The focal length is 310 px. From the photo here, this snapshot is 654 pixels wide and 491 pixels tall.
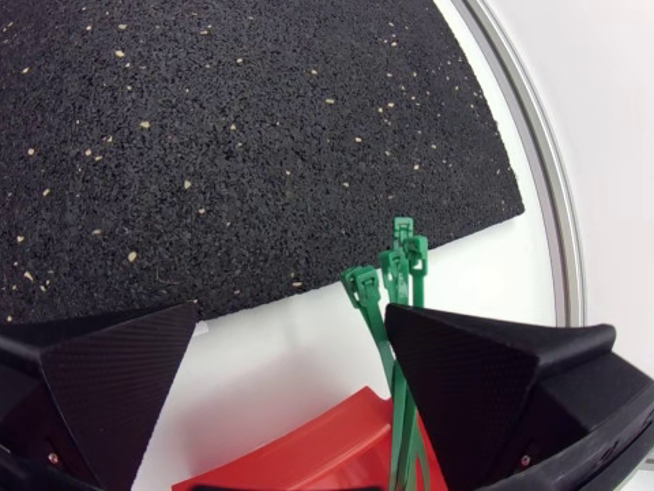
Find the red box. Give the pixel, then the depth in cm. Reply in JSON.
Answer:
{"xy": [320, 450], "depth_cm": 11.1}

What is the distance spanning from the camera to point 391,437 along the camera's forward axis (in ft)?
0.392

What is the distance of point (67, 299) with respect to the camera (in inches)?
4.48

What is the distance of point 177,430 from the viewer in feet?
0.462

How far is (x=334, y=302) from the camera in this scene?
0.189 m

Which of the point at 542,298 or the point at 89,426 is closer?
the point at 89,426

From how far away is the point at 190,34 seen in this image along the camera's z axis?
0.151m

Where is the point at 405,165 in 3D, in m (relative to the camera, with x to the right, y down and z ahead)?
(0.056, -0.055, 0.209)

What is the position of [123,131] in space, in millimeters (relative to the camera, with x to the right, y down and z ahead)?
(-109, -61, 132)

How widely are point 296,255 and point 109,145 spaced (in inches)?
4.76

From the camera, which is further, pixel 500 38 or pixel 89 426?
pixel 500 38

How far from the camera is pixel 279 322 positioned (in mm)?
173

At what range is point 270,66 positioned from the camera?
0.173m

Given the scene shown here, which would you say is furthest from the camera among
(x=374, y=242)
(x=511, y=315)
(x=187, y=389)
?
(x=511, y=315)

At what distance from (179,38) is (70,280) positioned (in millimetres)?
159

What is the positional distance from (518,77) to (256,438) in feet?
1.495

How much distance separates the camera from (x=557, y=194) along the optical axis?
301mm

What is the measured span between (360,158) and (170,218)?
0.120 metres

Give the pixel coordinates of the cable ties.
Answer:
(398, 288)
